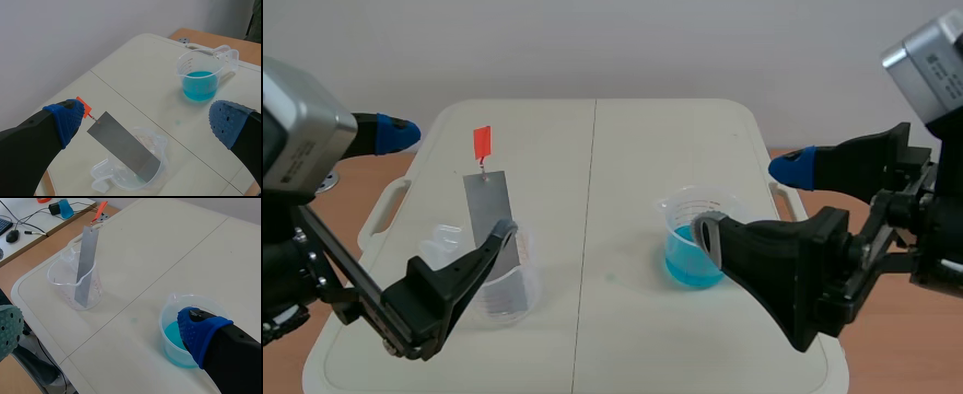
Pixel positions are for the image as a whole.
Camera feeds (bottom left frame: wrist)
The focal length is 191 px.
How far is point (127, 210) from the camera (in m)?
0.578
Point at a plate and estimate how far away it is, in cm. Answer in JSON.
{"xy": [85, 266], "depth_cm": 36.6}
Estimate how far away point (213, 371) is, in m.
0.089
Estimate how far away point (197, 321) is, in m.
0.101
